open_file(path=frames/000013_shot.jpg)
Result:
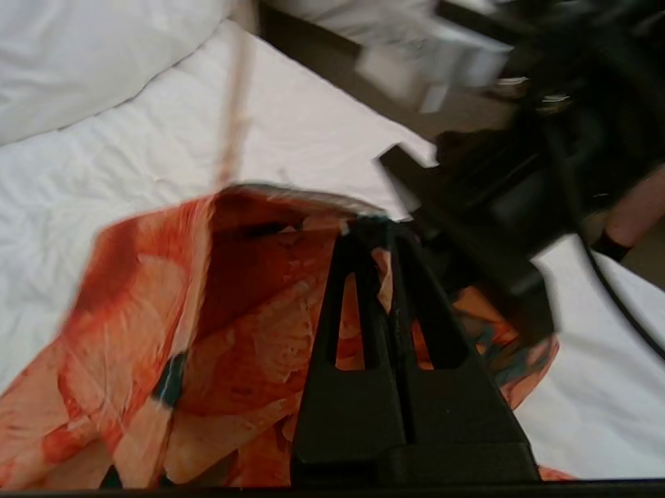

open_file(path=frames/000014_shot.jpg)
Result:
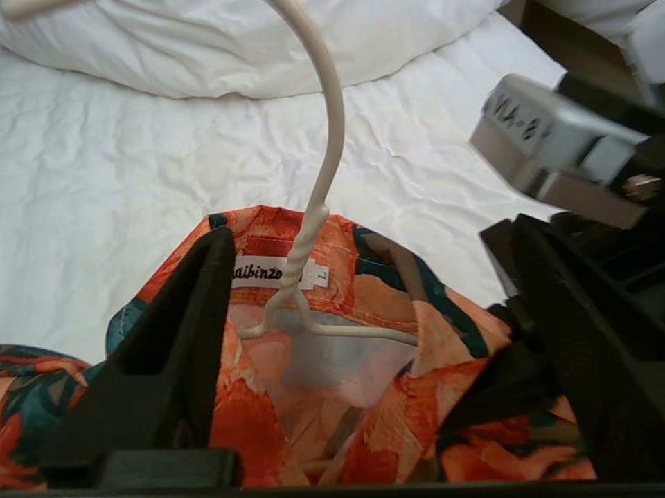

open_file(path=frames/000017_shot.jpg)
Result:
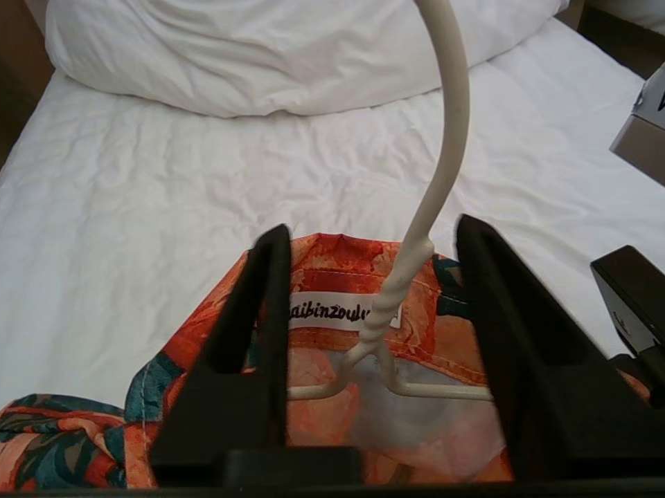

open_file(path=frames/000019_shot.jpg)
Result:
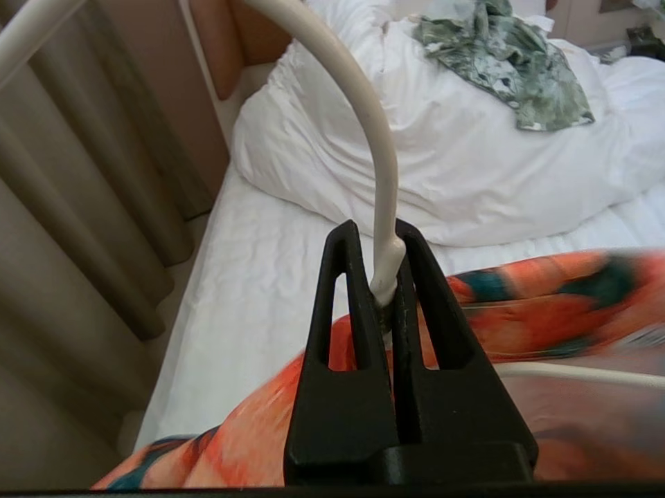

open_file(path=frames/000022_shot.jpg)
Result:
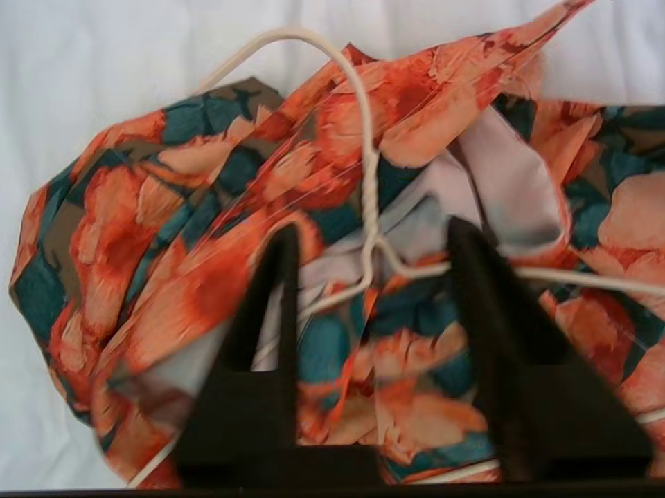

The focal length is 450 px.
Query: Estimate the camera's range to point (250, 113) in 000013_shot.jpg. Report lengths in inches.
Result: 31.4 in
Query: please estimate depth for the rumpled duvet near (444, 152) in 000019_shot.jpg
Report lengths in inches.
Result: 35.8 in
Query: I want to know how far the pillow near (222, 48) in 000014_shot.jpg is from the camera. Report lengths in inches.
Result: 31.1 in
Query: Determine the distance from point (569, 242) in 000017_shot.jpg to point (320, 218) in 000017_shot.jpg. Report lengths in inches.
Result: 12.4 in
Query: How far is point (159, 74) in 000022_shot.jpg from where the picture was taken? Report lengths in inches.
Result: 10.4 in
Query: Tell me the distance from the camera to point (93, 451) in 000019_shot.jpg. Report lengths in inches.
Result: 45.1 in
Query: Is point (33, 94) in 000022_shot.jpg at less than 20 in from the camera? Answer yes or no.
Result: Yes
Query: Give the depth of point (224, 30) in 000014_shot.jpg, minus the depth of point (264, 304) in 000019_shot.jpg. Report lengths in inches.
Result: -6.8 in
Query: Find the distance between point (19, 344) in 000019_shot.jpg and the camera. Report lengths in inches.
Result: 41.4 in
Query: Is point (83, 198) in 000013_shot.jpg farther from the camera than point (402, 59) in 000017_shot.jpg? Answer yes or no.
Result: No
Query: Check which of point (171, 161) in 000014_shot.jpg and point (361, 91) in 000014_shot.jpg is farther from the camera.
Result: Point (361, 91) in 000014_shot.jpg
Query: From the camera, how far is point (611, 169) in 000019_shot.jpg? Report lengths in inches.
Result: 36.5 in
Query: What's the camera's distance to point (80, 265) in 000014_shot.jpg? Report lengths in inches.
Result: 23.1 in
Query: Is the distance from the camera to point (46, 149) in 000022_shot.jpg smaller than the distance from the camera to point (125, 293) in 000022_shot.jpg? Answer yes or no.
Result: No
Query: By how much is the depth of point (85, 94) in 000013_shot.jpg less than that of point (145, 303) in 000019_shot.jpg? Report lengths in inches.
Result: 32.9 in
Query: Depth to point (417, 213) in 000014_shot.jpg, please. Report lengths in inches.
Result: 24.3 in
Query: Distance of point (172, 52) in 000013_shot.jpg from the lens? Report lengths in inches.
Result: 34.3 in
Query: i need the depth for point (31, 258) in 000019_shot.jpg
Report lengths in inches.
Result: 40.4 in
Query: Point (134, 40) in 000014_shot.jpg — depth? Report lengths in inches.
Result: 32.4 in
